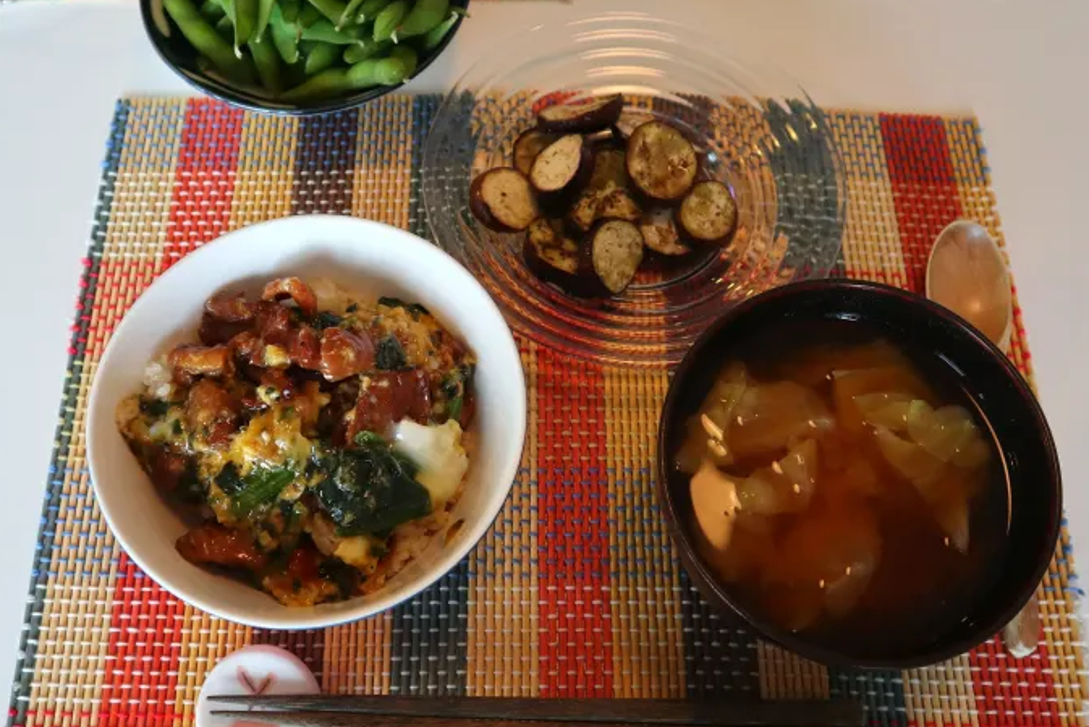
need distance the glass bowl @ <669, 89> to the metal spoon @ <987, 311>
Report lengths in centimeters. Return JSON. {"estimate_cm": 14.9}
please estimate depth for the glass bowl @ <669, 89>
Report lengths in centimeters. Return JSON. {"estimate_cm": 40.3}
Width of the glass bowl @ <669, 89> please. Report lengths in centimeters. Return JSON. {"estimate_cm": 16.3}
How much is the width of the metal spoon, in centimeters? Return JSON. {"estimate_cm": 3.3}
